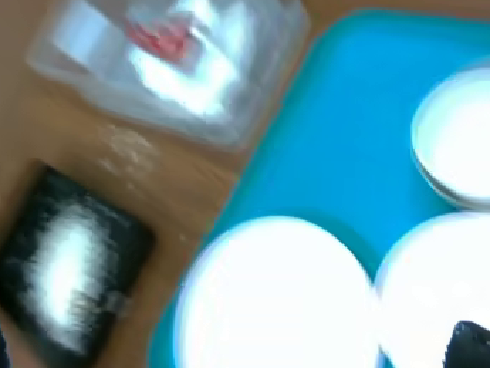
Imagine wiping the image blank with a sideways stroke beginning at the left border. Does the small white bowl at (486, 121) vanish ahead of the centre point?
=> no
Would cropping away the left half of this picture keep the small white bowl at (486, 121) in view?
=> yes
